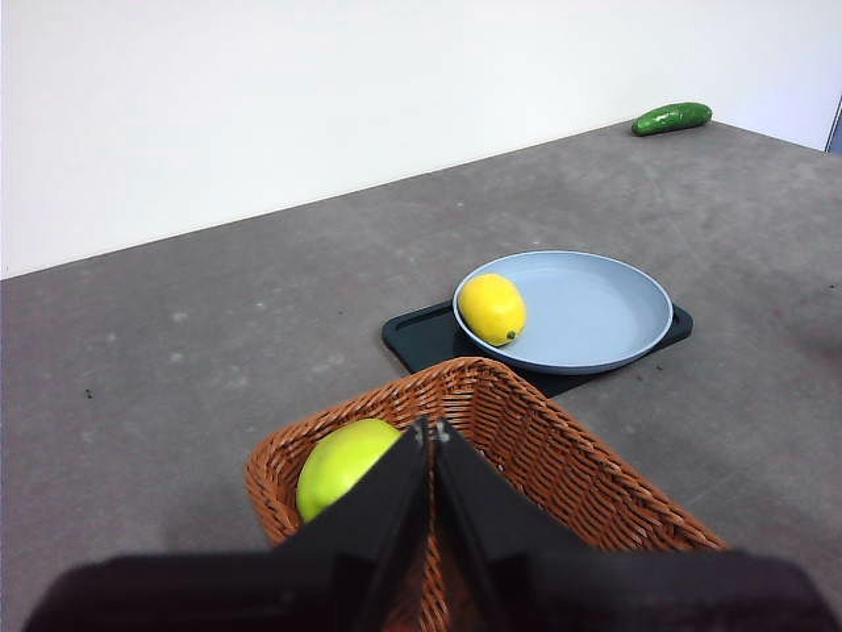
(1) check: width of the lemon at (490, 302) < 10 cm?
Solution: Yes.
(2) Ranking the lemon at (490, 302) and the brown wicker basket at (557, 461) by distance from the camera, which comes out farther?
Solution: The lemon.
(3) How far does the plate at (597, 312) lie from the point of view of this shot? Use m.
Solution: 0.593 m.
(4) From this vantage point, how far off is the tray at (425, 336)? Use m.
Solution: 0.572 m.
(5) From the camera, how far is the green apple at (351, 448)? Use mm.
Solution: 346 mm.
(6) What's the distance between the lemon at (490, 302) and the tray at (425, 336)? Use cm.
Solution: 7.6 cm.
